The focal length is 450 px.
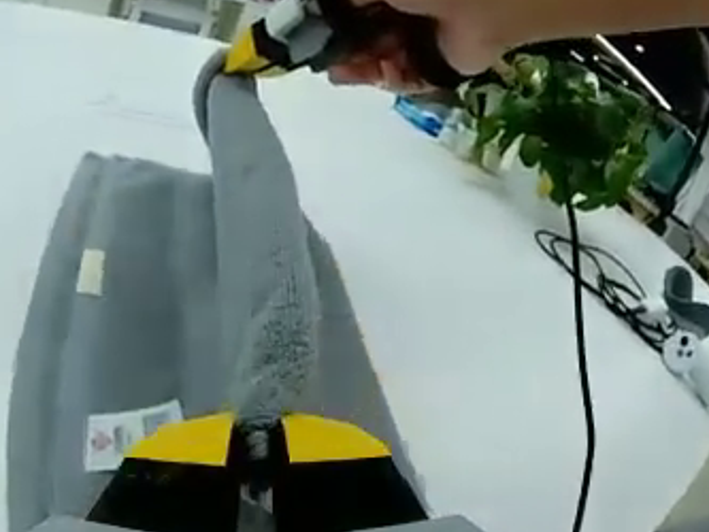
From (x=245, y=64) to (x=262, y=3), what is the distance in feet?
8.650

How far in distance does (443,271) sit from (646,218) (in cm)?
186.4

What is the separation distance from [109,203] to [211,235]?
0.085m

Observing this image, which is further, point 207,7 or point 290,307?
point 207,7

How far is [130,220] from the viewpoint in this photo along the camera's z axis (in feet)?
0.997

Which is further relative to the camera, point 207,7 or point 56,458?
point 207,7

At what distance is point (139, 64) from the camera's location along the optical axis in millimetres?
616

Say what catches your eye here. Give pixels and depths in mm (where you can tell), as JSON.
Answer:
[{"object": "grey terry-cloth towel", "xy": [226, 309]}, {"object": "leafy green potted plant", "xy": [567, 128], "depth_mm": 701}, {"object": "white care label", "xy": [133, 433]}, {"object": "black cable", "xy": [580, 345]}]

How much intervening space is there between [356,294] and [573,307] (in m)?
0.349

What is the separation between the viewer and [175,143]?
44.5cm

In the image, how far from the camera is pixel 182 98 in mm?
565

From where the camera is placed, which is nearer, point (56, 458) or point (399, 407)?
point (56, 458)

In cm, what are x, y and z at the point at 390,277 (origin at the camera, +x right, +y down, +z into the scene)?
(3.3, 1.1, 41.7)

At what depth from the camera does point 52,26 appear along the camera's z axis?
627 mm

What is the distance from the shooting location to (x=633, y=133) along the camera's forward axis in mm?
712

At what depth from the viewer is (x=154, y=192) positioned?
34.3 cm

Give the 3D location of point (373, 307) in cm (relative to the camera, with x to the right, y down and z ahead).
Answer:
(1.6, 3.4, 36.7)

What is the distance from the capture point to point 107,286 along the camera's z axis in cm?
24.7
